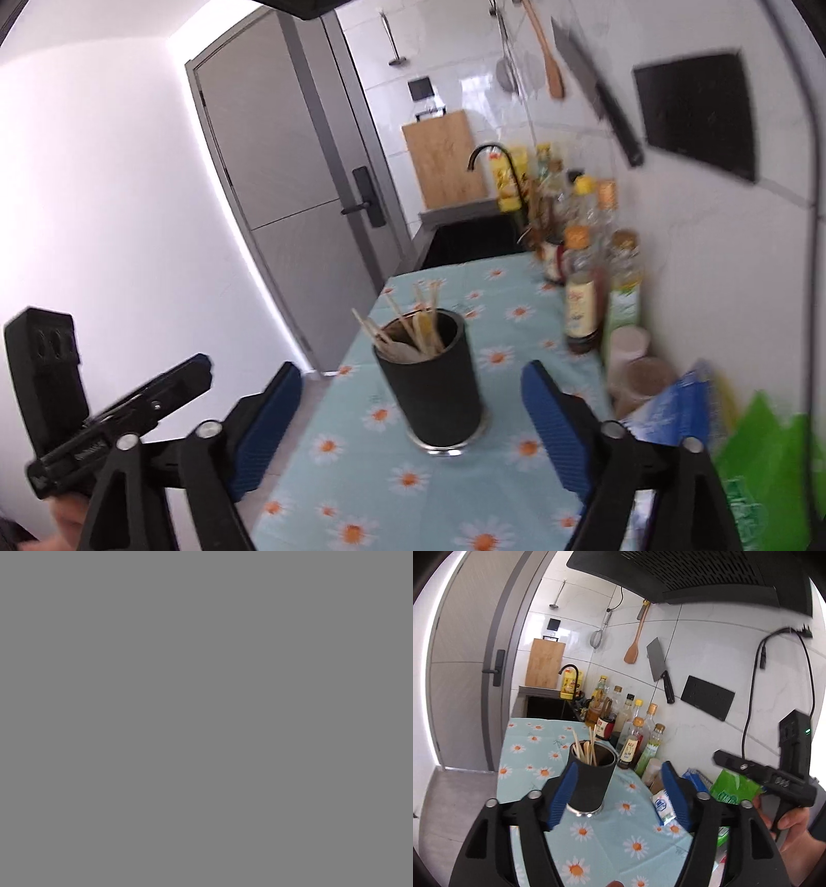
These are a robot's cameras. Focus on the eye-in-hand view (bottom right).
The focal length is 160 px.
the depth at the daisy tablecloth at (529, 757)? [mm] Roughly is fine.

Depth: 473 mm.

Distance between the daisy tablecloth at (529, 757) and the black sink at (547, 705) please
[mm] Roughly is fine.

roughly 736 mm

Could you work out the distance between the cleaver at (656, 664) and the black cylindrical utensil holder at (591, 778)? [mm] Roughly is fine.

Approximately 496 mm.

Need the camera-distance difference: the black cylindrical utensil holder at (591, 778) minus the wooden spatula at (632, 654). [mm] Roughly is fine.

Estimated -433 mm.

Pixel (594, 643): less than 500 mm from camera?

no

